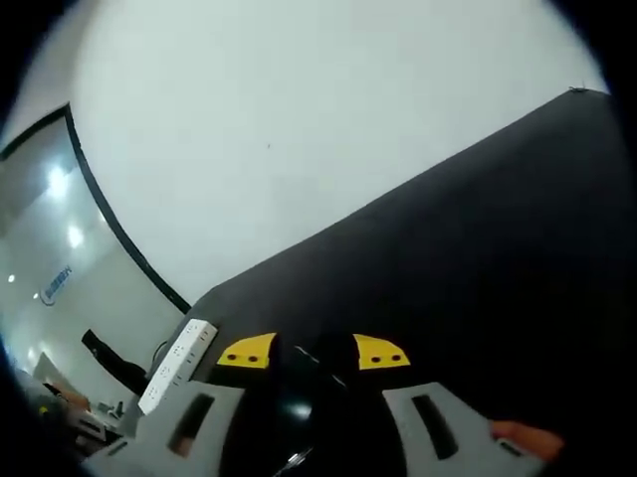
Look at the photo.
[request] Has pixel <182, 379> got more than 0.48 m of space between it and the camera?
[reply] No
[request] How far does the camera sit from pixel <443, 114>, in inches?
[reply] Around 8.1 in.
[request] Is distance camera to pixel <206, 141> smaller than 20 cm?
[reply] No
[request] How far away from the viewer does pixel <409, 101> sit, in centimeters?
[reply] 21.3 cm, roughly.
